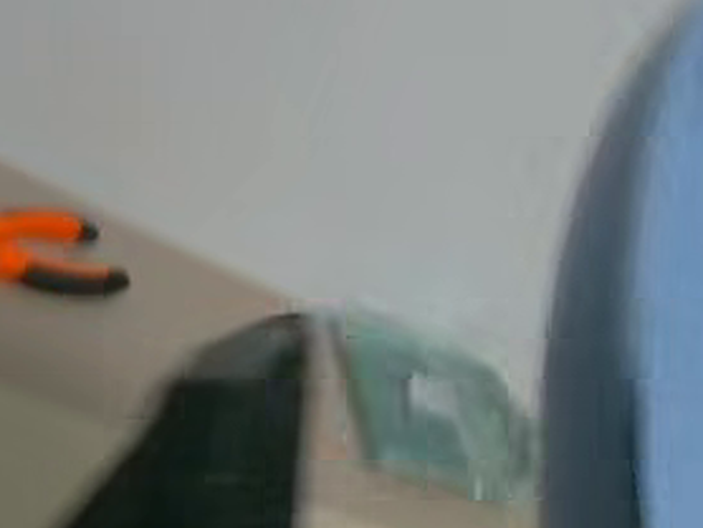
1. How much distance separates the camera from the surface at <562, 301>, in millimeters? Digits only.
114
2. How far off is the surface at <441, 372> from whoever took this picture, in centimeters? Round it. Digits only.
66
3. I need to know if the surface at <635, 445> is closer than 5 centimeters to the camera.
no
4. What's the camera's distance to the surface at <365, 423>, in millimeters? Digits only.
587
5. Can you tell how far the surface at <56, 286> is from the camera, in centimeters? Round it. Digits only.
51
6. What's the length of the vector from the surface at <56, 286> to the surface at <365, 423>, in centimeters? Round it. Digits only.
19
